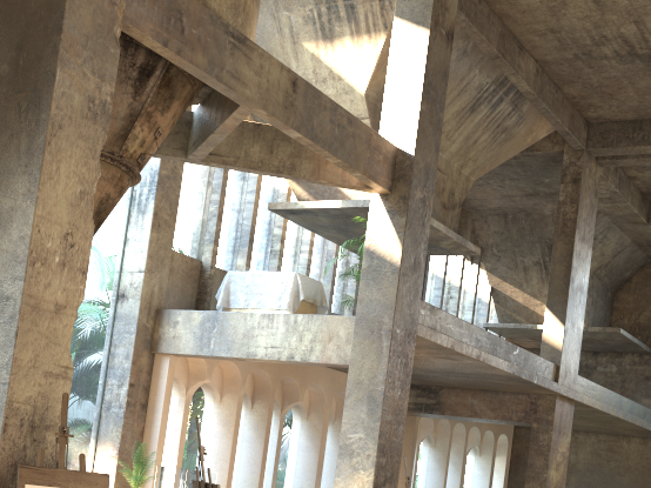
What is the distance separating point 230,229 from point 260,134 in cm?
4360

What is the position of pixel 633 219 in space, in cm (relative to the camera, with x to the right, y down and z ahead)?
(751, -58, 2539)

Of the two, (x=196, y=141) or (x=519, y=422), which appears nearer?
(x=196, y=141)

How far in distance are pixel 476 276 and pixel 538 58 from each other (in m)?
9.50

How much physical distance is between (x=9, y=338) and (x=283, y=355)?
772 centimetres

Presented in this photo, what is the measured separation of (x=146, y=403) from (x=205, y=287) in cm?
236

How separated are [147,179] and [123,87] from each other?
5.67 m

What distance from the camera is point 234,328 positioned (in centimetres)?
1588

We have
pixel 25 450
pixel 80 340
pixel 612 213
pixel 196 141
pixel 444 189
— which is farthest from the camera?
pixel 80 340

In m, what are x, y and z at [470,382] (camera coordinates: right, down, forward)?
(2.82, 2.68, 19.87)

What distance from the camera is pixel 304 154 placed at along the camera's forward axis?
14.5 metres

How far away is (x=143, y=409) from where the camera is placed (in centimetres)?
1647

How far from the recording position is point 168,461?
5265 centimetres

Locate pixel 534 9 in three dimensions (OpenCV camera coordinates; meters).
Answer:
(3.28, -3.62, 16.92)

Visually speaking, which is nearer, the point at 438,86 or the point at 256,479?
the point at 438,86

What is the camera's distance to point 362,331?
46.7 feet

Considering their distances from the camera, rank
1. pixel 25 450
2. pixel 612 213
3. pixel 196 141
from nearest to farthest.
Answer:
pixel 25 450
pixel 196 141
pixel 612 213

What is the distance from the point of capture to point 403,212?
14.4 m

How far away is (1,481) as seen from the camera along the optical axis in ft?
24.9

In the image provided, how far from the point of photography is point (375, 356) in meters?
14.0

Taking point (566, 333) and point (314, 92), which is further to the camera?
point (566, 333)

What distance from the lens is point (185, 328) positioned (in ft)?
53.8

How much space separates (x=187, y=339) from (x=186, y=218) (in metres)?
20.9
